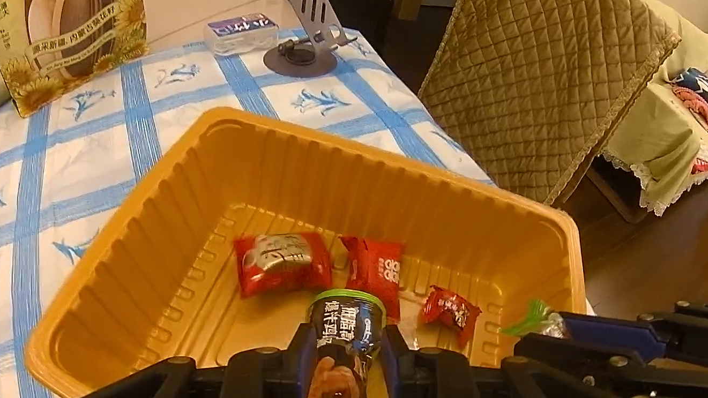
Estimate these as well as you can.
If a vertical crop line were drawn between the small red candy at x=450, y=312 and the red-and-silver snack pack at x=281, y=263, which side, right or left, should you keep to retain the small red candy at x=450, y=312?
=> Right
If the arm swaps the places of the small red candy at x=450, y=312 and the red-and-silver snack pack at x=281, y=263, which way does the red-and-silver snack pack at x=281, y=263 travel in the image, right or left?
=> Right
